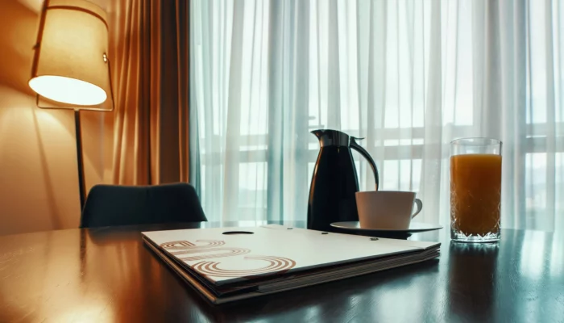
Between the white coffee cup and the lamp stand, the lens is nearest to the white coffee cup.
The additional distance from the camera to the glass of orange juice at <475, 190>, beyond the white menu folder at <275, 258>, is 0.220 m.
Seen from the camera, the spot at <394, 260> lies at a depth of 0.600 m.
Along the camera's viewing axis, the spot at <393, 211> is 0.834 m out.
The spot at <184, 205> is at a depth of 1.508 m.
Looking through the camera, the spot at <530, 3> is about 1.725 m away.
